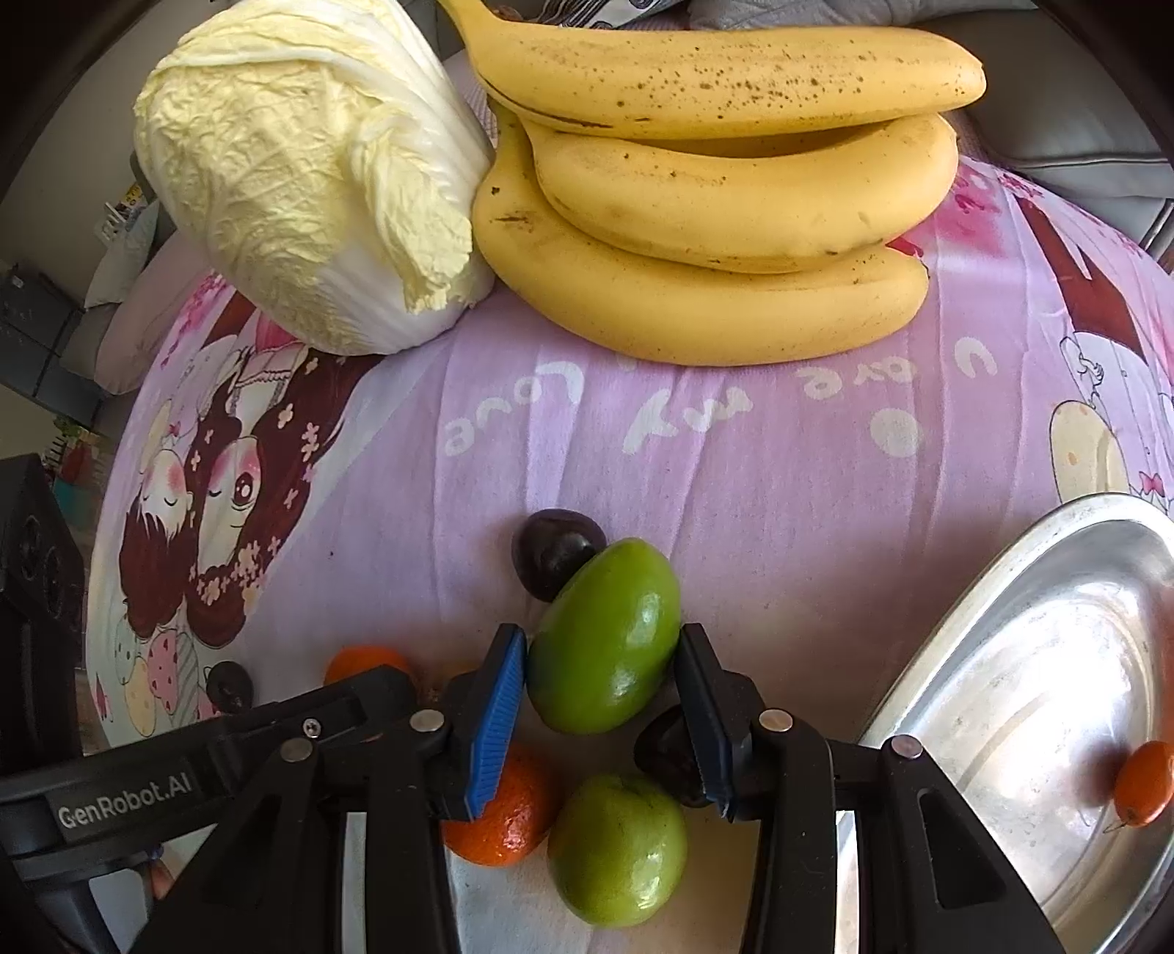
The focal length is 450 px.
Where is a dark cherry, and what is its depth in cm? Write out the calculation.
Pixel: (558, 551)
Endpoints: (519, 580), (583, 515)
Size in pixels = √((583 − 519)² + (580 − 515)²) = 91 px
True size ≈ 2.7 cm
Depth = focal length × true size / size in pixels = 450 × 2.7 / 91 = 13.4 cm
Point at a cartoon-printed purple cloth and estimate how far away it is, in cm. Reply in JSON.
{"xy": [771, 470], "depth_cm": 13.0}
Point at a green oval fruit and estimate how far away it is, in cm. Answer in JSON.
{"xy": [606, 639], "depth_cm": 10.4}
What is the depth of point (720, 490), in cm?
13.3
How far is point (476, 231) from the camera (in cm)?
12.7
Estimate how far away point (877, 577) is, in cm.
11.2
